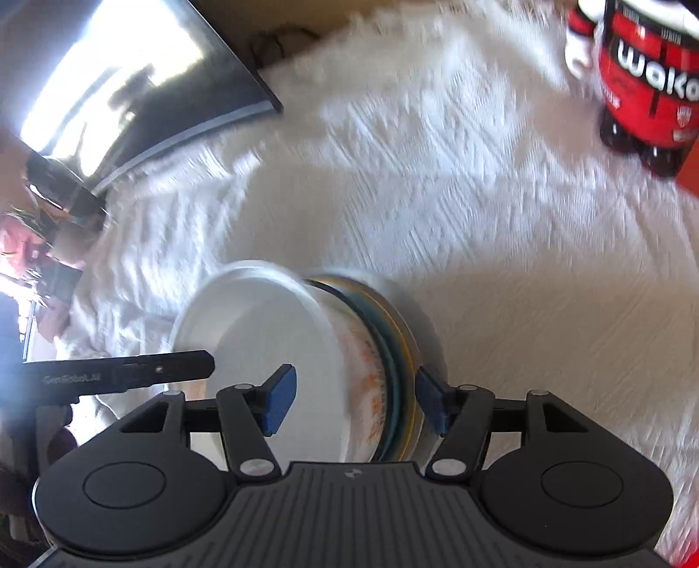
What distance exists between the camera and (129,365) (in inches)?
5.91

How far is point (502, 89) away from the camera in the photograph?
22.9 centimetres

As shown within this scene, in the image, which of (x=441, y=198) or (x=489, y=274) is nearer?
(x=489, y=274)

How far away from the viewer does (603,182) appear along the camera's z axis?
0.678ft

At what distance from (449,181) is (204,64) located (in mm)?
265

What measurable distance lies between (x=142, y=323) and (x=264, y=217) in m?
0.272

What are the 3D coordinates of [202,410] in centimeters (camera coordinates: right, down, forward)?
(-4.4, 3.4, 8.4)

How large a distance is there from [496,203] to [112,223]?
73.7cm

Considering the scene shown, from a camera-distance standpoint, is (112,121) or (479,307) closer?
(479,307)

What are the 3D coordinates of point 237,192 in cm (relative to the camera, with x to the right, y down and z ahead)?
(-12.9, -11.3, 33.3)

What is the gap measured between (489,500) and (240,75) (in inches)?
13.44

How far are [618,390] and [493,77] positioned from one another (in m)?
0.281

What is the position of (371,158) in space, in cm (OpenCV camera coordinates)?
(1.8, -13.4, 30.3)

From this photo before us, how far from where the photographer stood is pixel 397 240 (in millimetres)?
289

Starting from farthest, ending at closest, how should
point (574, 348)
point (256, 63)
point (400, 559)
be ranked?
point (256, 63)
point (574, 348)
point (400, 559)

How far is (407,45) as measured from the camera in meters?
0.248

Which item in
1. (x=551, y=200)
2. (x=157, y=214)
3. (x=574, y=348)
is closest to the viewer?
(x=574, y=348)

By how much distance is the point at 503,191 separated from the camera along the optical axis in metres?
0.250

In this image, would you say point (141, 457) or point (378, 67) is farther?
point (378, 67)

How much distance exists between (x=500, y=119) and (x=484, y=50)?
7.4 cm

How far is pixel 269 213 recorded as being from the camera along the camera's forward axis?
13.04 inches

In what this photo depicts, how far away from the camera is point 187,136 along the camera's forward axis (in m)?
0.367

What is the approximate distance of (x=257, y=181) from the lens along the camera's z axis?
1.061 feet
